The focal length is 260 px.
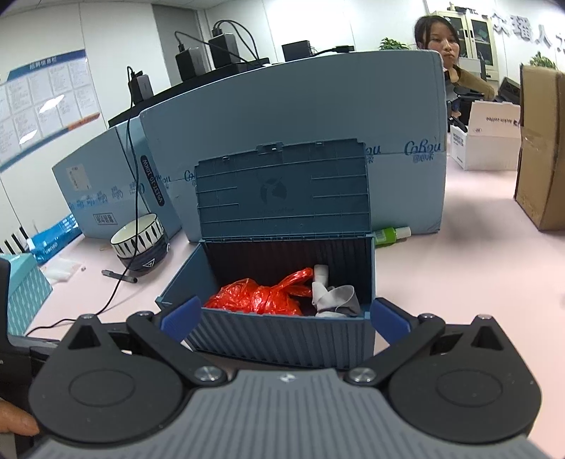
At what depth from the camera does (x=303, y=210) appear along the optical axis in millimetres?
278

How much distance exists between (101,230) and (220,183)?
1.903ft

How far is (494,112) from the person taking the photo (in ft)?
1.274

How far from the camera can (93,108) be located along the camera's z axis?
5.921 ft

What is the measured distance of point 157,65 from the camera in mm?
2518

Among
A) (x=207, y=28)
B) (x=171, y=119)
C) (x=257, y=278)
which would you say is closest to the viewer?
(x=257, y=278)

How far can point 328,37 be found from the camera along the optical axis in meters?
2.956

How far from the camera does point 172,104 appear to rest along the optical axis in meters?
0.353

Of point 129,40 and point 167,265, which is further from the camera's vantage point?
point 129,40

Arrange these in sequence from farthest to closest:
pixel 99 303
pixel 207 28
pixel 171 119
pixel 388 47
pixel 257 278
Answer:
pixel 207 28 > pixel 388 47 > pixel 99 303 > pixel 171 119 > pixel 257 278

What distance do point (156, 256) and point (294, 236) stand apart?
30.4 cm

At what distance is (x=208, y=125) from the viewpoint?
36.1 cm

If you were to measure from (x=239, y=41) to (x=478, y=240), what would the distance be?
4371 mm

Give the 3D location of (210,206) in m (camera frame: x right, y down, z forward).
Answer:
(-0.093, -0.034, 0.316)

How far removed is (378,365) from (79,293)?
63.0 cm

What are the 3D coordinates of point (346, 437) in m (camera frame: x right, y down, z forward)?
(0.011, 0.037, 0.036)

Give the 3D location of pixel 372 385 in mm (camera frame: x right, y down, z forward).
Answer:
(21, 36, 52)

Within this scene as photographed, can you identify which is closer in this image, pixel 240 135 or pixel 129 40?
pixel 240 135

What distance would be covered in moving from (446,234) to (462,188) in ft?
0.630

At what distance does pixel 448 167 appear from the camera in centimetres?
57.4

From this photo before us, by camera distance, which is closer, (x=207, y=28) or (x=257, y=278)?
(x=257, y=278)

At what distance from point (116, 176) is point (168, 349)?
1.798 feet

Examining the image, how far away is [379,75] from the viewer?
0.270 metres
